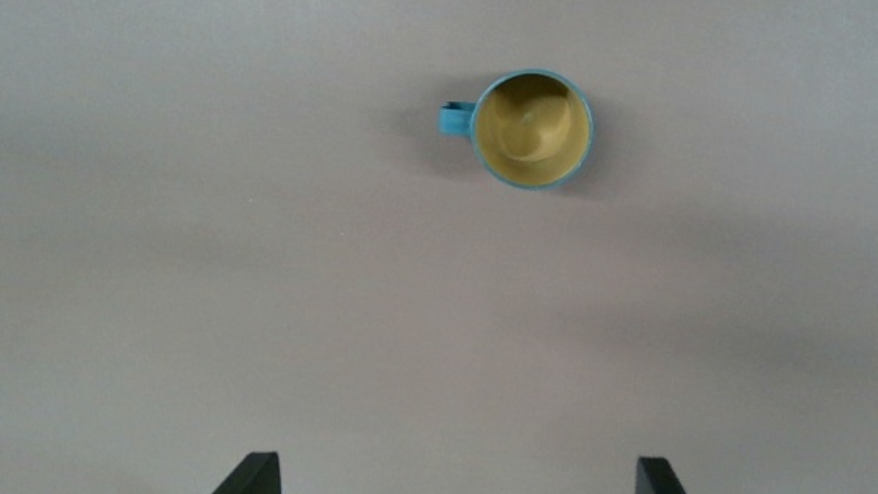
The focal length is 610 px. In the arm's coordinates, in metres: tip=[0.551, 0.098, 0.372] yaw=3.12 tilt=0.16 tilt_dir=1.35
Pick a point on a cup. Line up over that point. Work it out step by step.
Cup: pixel (528, 125)
Spot straight below the gripper: (500, 200)
Error right in the picture ≈ 0.025 m
Error up in the picture ≈ 0.064 m
Picture right, in the arm's axes = (cos(yaw), sin(yaw)) = (cos(3.12), sin(3.12)) = (-1.000, 0.022)
Picture up, in the arm's axes = (-sin(yaw), cos(yaw)) = (-0.022, -1.000)
Move = error right · picture right + error up · picture up = 0.025 · (-1.000, 0.022) + 0.064 · (-0.022, -1.000) = (-0.026, -0.063) m
Goal = tip + move = (0.551, 0.098) + (-0.026, -0.063) = (0.525, 0.035) m
Length of the move = √((-0.026)² + (-0.063)²) = 0.068 m
Lined up to begin with (within 0.02 m)? 0.068 ≥ 0.02, so no
